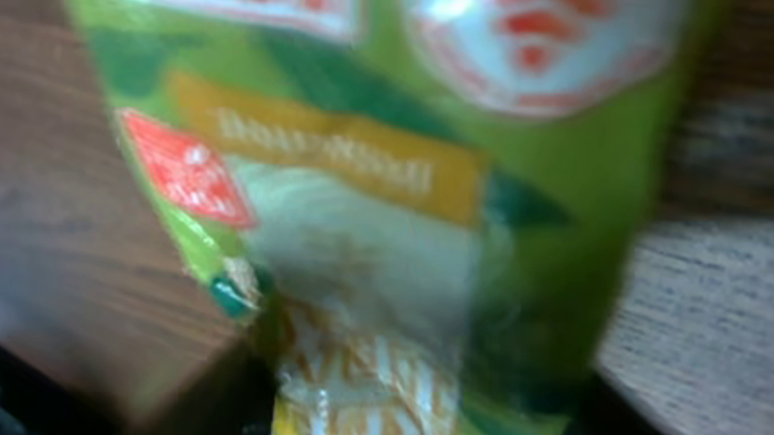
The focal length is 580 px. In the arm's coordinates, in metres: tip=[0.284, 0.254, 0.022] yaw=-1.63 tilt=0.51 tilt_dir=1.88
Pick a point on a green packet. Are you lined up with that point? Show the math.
Green packet: pixel (396, 8)
Where the gripper would land: (400, 352)
Gap right in the image: about -0.003 m
Gap up in the image: about 0.057 m
Image right, in the arm's axes = (cos(yaw), sin(yaw)) = (cos(-1.63), sin(-1.63)) = (-0.059, -0.998)
Image up, in the arm's axes = (-sin(yaw), cos(yaw)) = (0.998, -0.059)
Move = gap right * image right + gap up * image up = -0.003 * (-0.059, -0.998) + 0.057 * (0.998, -0.059) = (0.057, 0.000) m
New position = tip + move = (0.284, 0.254) + (0.057, 0.000) = (0.341, 0.254) m
Length of the move = sqrt(0.057^2 + 0.000^2) = 0.057 m
Lined up (within 0.02 m)? 0.057 >= 0.02, so no
